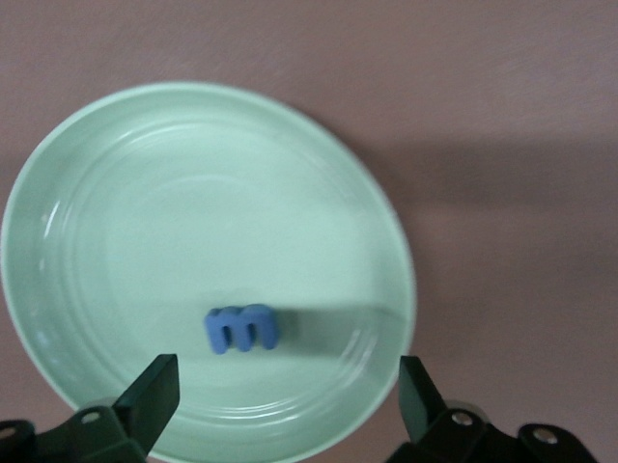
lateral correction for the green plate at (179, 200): Left.
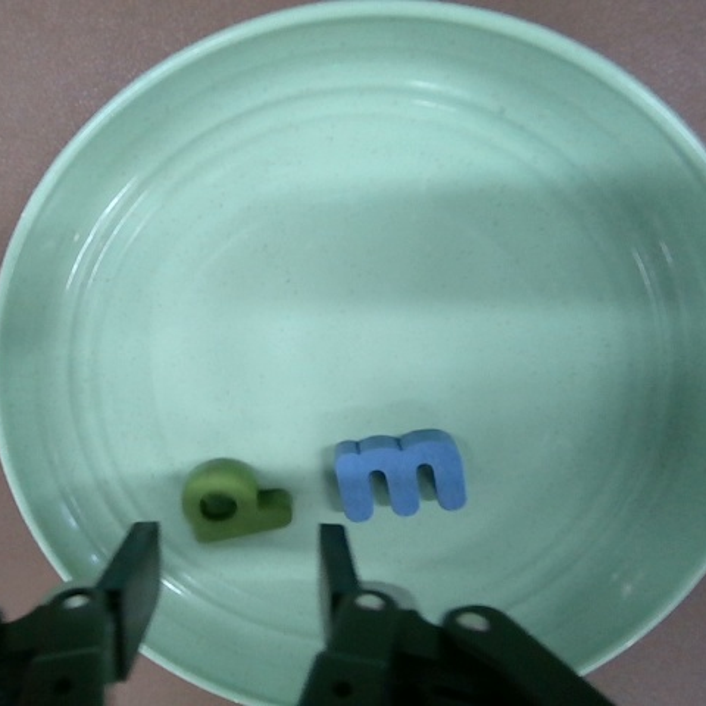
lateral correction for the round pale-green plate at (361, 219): Right.
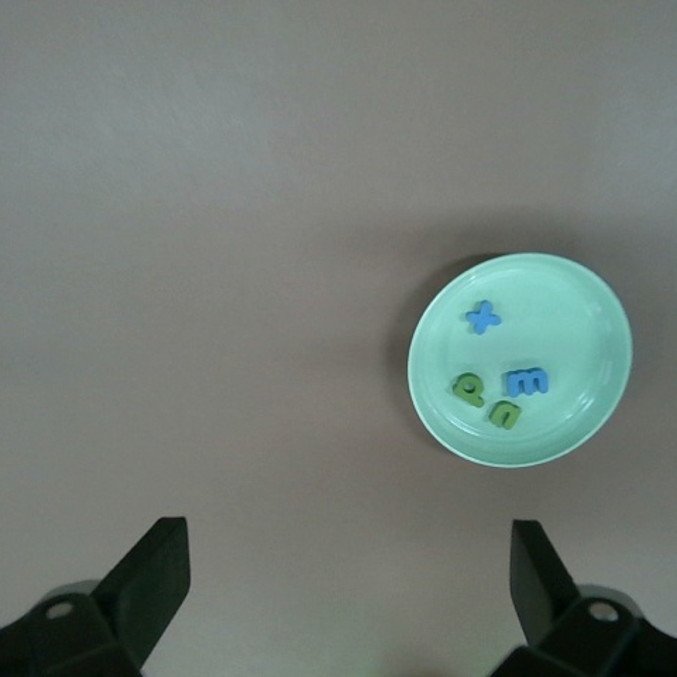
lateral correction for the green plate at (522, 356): Right.
